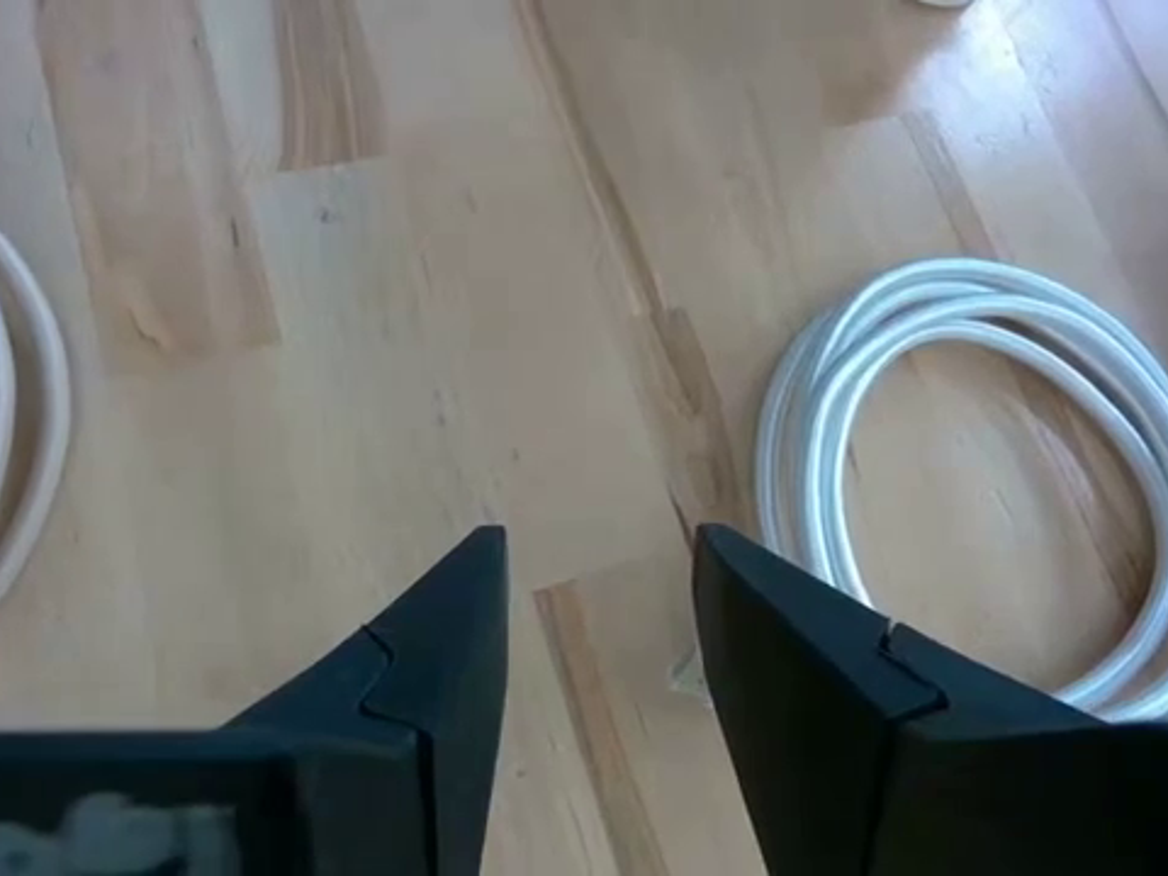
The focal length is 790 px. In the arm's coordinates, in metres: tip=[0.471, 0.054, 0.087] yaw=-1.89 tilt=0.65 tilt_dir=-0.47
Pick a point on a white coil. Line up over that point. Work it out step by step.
White coil: at (1011, 463)
Spot straight below the gripper: (547, 616)
Gap right in the picture ≈ 0.139 m
Gap up in the picture ≈ 0.046 m
Picture right, in the arm's axes = (cos(yaw), sin(yaw)) = (cos(-1.89), sin(-1.89)) = (-0.314, -0.949)
Picture up, in the arm's axes = (-sin(yaw), cos(yaw)) = (0.949, -0.314)
Move = gap right × picture right + gap up × picture up = 0.139 × (-0.314, -0.949) + 0.046 × (0.949, -0.314) = (0.000, -0.146) m
New position = tip + move = (0.471, 0.054) + (0.000, -0.146) = (0.471, -0.092) m
Length of the move = √(0.000² + (-0.146)²) = 0.146 m
Already lined up (within 0.02 m)? 0.146 ≥ 0.02, so no
